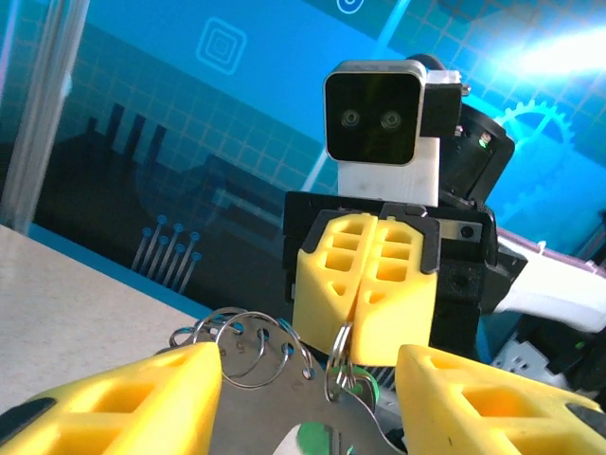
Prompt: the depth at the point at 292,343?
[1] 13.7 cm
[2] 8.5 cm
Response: 1

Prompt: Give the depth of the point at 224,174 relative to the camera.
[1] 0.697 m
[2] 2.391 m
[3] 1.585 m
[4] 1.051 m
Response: 1

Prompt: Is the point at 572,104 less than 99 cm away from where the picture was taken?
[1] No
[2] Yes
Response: 2

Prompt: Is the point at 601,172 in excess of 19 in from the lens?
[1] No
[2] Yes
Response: 2

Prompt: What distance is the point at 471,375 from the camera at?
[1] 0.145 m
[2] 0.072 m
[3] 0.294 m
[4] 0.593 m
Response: 2

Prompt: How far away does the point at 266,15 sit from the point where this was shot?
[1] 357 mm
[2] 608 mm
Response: 2

